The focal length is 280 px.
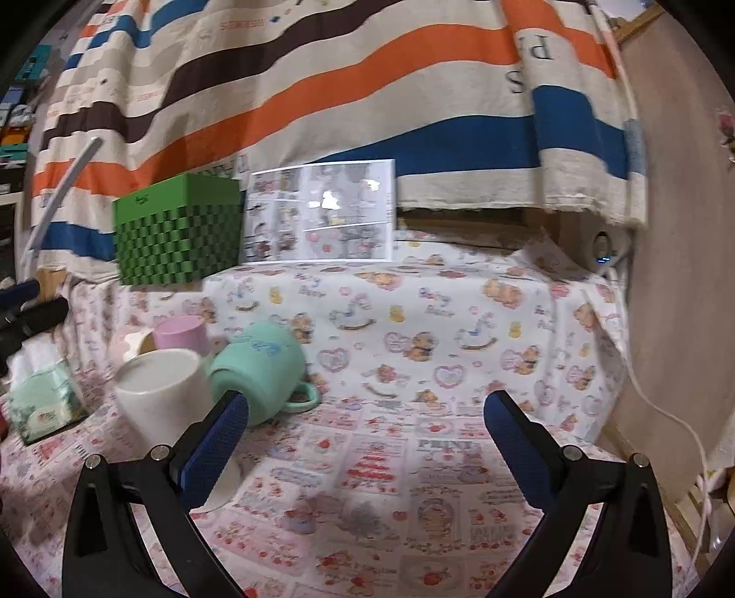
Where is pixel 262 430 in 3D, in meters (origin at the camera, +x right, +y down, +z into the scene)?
(-0.109, 0.125, 0.260)

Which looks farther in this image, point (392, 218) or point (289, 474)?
point (392, 218)

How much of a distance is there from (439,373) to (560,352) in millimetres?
144

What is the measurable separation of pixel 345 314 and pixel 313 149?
0.903 ft

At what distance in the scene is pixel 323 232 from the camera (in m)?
0.383

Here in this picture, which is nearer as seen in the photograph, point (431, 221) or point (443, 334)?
point (443, 334)

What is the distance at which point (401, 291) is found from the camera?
280 mm

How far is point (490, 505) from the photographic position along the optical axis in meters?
0.165

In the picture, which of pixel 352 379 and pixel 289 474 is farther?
pixel 352 379

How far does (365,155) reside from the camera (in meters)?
0.383

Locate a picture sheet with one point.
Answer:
(322,211)

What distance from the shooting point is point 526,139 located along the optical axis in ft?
0.783

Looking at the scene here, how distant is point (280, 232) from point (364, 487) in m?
0.343

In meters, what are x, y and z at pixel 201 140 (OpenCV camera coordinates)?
(-0.266, -0.272, 0.335)

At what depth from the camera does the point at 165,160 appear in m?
0.324

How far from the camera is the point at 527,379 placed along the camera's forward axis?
291 millimetres

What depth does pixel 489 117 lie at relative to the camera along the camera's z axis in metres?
0.244

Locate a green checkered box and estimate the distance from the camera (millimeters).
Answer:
(179, 234), 273 millimeters

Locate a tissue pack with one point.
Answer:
(44,405)

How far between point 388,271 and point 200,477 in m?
0.266
